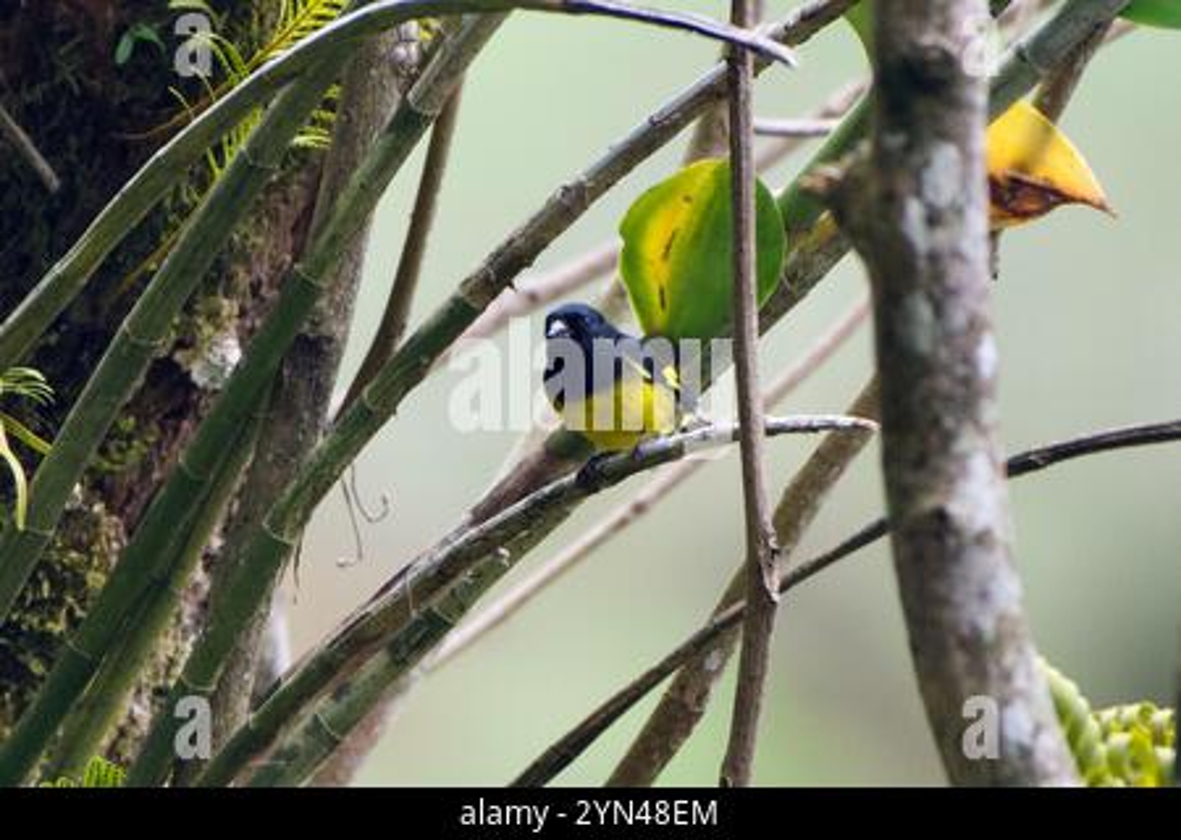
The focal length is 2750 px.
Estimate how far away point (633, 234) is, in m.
1.245
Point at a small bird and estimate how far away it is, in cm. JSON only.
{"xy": [610, 379], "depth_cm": 175.4}
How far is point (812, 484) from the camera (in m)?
1.395
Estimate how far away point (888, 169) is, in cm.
84.8
